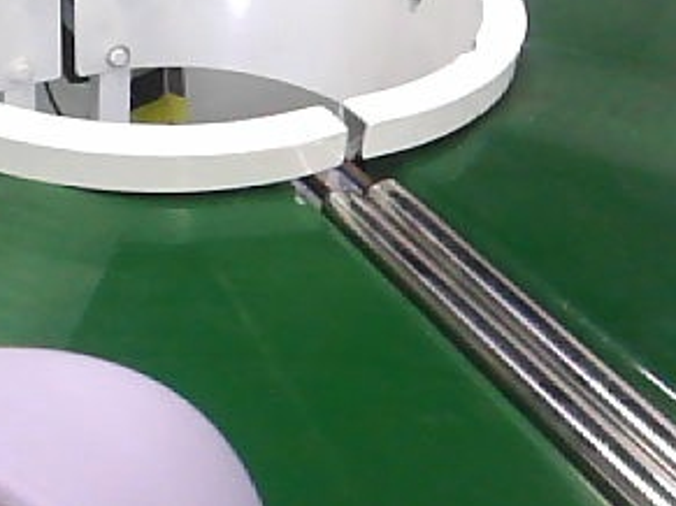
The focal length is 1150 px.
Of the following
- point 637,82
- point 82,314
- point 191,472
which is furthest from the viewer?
point 637,82

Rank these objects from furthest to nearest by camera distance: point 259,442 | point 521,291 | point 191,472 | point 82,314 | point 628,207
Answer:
point 628,207 → point 521,291 → point 82,314 → point 259,442 → point 191,472

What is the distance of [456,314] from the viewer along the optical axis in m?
0.76

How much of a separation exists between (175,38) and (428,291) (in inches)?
27.13

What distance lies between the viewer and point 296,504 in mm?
609

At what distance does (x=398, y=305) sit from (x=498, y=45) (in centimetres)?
33.8

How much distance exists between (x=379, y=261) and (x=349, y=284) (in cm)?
3.9

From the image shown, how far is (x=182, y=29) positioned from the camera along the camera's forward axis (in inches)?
53.23

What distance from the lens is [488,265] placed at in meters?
0.81

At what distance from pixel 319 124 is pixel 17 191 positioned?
22.5cm

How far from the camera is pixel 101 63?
1351 mm

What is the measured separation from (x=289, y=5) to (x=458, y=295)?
0.65m

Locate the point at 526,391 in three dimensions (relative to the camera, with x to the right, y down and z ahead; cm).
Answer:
(11.5, 8.5, 71.2)

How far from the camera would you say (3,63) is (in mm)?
1269

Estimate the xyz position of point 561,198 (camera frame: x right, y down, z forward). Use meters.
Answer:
(0.170, -0.041, 0.899)

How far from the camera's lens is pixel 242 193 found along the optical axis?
84.3 centimetres

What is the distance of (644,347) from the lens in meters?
0.76

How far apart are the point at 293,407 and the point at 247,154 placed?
0.741 feet

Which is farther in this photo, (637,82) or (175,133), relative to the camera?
(637,82)

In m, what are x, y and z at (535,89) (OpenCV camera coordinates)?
(0.174, -0.144, 1.045)

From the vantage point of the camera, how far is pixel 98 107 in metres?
1.38

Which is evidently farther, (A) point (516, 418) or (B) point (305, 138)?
(B) point (305, 138)

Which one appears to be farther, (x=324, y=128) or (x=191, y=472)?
(x=324, y=128)
